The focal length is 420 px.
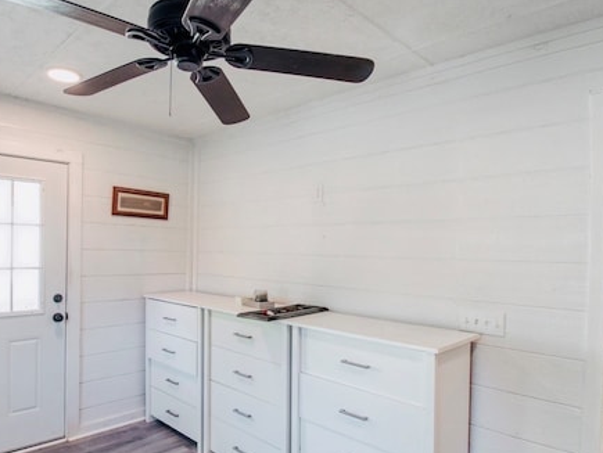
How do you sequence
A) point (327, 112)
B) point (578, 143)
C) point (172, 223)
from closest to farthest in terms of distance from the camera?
point (578, 143) → point (327, 112) → point (172, 223)

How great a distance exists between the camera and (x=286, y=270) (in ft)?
9.64

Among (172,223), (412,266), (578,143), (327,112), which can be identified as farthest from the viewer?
(172,223)

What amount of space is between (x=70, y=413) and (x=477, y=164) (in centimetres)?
302

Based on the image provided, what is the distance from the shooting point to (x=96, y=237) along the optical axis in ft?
9.74

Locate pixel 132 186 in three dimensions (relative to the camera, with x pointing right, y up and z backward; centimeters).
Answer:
(-134, 32, -322)

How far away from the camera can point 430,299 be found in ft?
7.50

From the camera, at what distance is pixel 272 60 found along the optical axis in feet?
4.86

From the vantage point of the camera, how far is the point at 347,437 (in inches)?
78.0

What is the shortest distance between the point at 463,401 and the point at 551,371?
376mm

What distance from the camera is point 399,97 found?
2488 millimetres

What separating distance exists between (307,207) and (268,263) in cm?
52

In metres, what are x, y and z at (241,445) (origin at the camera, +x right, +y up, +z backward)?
(-0.36, -1.33, -2.44)

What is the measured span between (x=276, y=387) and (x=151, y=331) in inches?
51.1

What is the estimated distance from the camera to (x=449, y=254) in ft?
7.38

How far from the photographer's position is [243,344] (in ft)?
8.03

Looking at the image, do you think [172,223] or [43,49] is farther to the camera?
[172,223]

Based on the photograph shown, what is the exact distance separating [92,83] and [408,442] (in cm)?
200

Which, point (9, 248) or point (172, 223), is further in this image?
point (172, 223)

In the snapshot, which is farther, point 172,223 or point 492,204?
point 172,223

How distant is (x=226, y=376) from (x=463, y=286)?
1.45m

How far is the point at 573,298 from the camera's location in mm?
1920

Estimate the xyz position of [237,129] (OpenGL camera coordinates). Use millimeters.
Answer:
(-515, 752, -3352)
